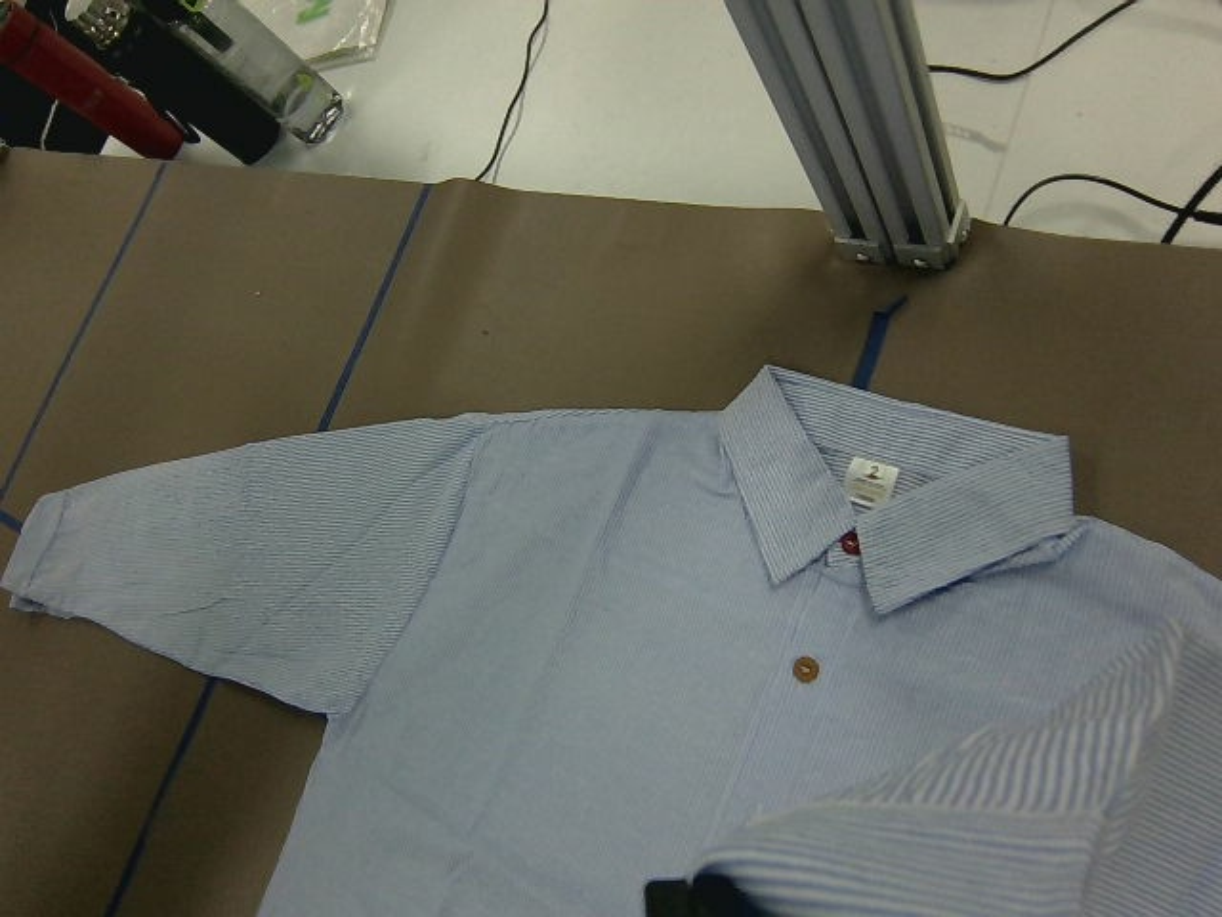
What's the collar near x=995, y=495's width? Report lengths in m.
Around 0.105 metres, I'd say.

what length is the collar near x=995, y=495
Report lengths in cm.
Somewhere around 16.3 centimetres.

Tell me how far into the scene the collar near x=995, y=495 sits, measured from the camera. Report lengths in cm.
Depth: 43.1 centimetres.

